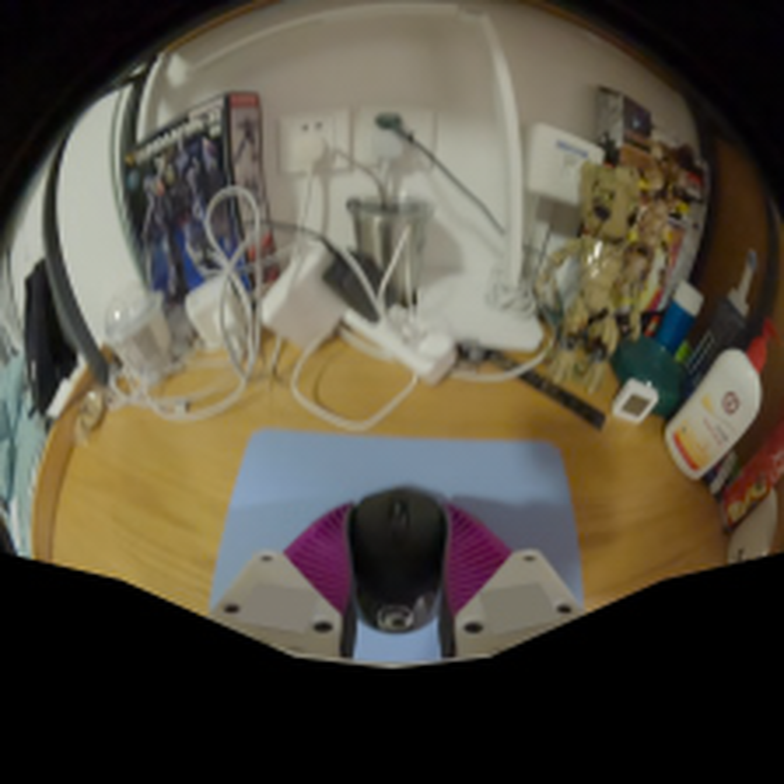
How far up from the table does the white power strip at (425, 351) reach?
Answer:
Around 0.042 m.
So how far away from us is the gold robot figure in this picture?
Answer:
Around 0.239 m.
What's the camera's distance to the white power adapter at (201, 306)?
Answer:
Around 0.285 m.
